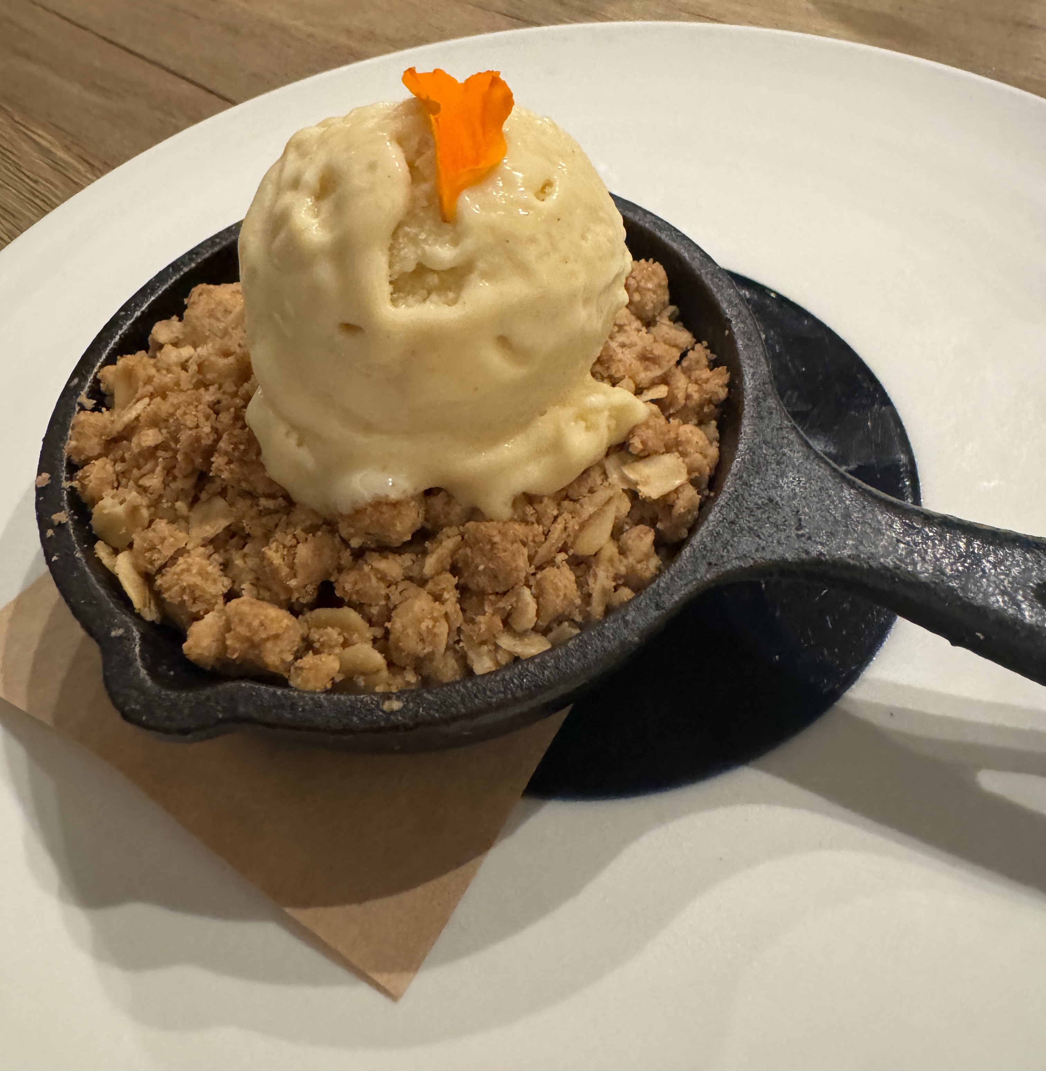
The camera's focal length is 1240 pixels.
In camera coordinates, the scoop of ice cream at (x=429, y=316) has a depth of 18.5cm.
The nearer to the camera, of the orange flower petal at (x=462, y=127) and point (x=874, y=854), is the orange flower petal at (x=462, y=127).
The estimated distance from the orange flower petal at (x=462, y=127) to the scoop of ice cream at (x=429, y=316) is 2.8cm.
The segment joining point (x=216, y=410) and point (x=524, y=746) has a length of 8.0cm.
